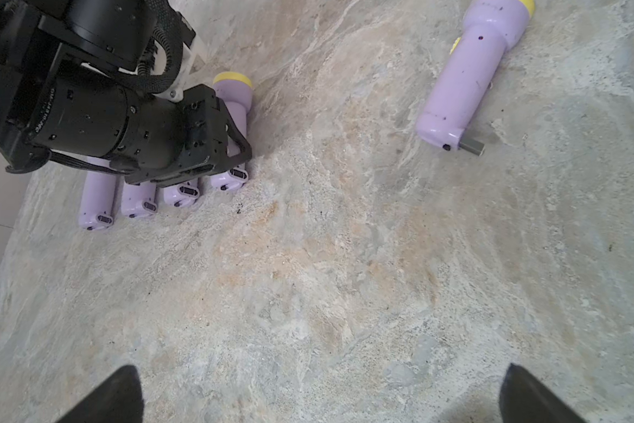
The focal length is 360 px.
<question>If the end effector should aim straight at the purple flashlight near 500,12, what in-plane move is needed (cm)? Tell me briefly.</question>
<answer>Shift 13.9cm right and 6.7cm up.</answer>
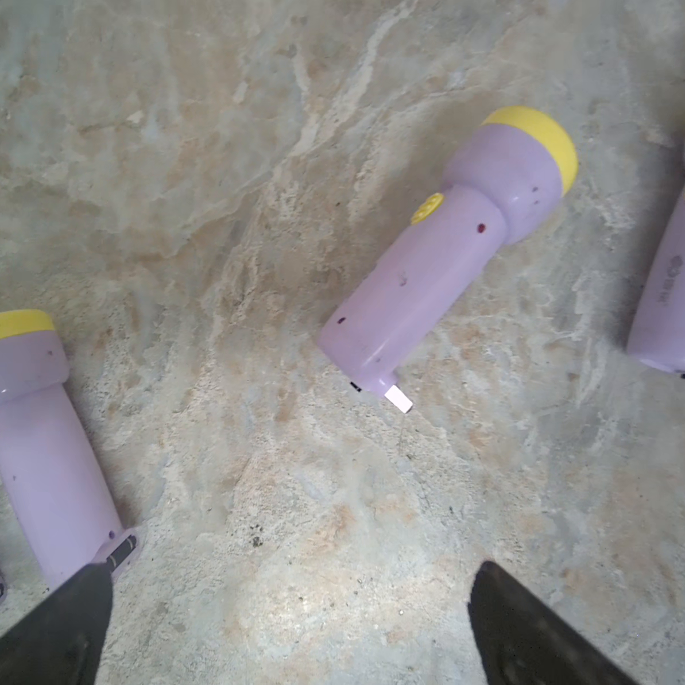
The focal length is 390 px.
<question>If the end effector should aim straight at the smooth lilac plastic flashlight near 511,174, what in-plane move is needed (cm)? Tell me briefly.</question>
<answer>Shift 8.8cm right and 8.0cm up.</answer>
